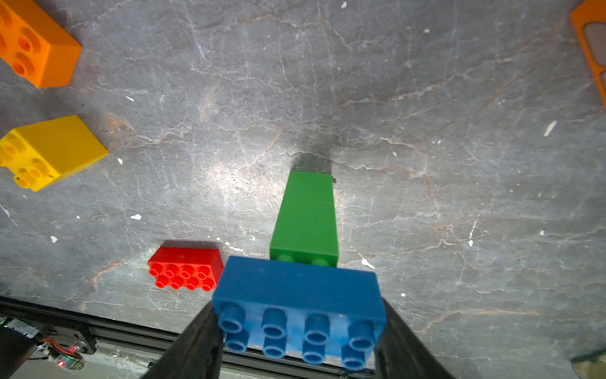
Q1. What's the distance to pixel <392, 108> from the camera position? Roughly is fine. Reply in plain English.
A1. Roughly 5 inches from the viewpoint.

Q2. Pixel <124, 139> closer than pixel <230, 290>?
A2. No.

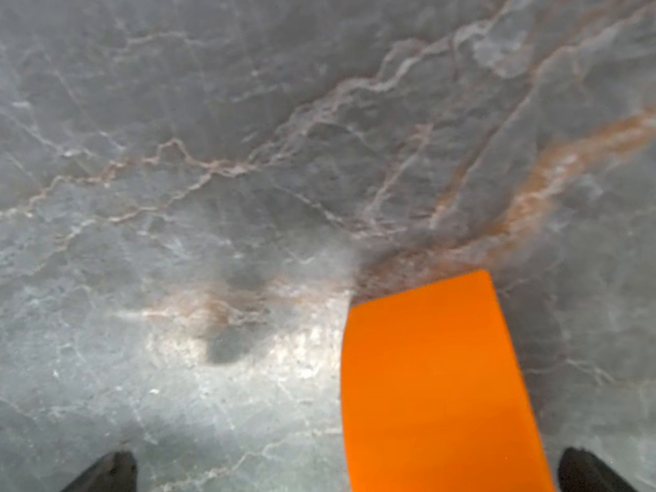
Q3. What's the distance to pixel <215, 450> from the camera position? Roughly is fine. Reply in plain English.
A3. Roughly 5 inches from the viewpoint.

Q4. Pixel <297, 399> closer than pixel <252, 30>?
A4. No.

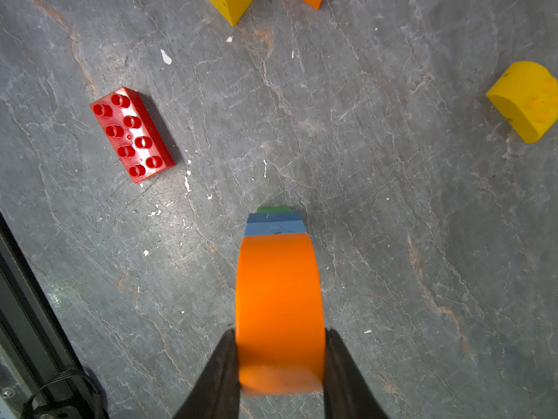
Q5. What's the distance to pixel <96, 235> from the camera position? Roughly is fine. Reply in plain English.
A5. Roughly 9 inches from the viewpoint.

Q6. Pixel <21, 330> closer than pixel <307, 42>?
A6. No.

